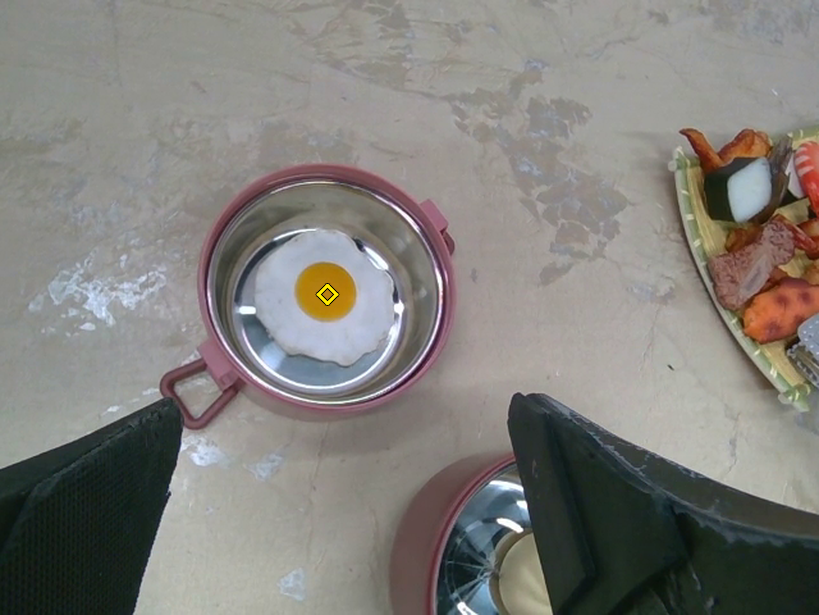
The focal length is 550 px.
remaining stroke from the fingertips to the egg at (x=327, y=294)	17cm.
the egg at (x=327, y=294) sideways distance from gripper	Left: 3cm.
